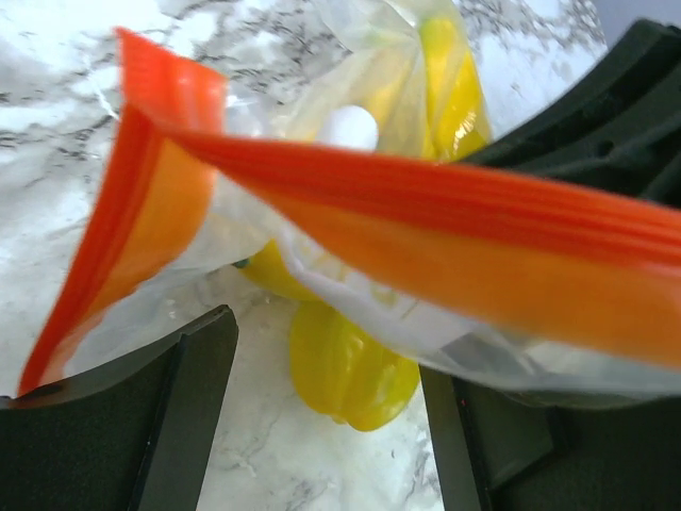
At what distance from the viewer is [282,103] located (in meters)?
0.216

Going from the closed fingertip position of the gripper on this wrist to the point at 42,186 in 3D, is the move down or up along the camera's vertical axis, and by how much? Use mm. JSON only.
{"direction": "up", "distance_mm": 46}

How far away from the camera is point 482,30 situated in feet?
1.115

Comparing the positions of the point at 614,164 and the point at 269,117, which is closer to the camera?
the point at 614,164

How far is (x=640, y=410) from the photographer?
0.042 m

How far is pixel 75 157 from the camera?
158 millimetres

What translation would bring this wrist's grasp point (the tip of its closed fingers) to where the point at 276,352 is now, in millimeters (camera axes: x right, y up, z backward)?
(-25, -25, -50)

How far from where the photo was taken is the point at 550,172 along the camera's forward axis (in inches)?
6.59

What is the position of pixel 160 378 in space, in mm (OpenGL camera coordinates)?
(-39, -25, -88)

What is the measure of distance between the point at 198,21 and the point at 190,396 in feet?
0.569

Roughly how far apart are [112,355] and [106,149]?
0.081 meters

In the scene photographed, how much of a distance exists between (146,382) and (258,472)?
0.127 m

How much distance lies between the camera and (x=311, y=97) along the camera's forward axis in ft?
0.716

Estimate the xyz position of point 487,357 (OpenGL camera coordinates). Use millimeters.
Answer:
(32, -21, -93)

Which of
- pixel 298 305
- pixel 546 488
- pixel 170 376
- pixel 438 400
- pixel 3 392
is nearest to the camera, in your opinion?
pixel 546 488

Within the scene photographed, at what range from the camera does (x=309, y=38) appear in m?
0.231

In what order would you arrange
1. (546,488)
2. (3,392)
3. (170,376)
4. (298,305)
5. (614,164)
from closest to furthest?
(546,488) → (170,376) → (3,392) → (614,164) → (298,305)

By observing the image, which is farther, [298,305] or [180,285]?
[298,305]

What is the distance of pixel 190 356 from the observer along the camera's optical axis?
106 millimetres

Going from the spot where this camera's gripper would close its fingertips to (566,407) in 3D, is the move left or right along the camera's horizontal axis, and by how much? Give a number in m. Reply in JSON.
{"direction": "right", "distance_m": 0.037}

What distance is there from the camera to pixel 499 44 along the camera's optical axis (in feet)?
1.157

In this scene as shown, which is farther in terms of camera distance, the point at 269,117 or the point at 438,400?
the point at 269,117

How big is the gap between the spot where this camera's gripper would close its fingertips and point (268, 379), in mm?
66

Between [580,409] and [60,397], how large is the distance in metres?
0.078

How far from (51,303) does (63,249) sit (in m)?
0.020

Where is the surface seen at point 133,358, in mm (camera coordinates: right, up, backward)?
(-48, -22, -94)

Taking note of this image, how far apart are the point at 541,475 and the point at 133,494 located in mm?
72
